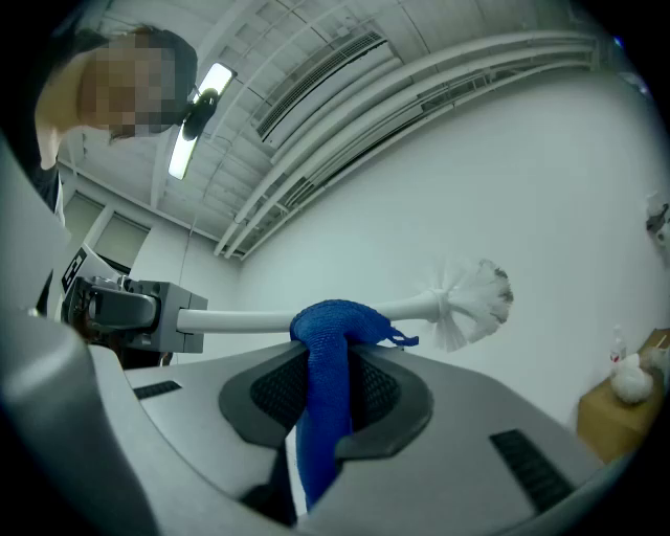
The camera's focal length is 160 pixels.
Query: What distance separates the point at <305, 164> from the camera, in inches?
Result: approximately 48.9 inches
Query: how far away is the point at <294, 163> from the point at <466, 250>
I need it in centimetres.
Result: approximately 145.9 centimetres
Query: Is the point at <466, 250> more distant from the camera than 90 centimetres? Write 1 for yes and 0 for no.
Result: 0
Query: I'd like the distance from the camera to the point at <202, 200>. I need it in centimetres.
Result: approximately 167.4 centimetres
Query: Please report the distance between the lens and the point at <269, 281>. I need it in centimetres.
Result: approximately 163.6 centimetres
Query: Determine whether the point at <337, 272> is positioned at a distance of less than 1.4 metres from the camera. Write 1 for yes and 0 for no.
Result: 1
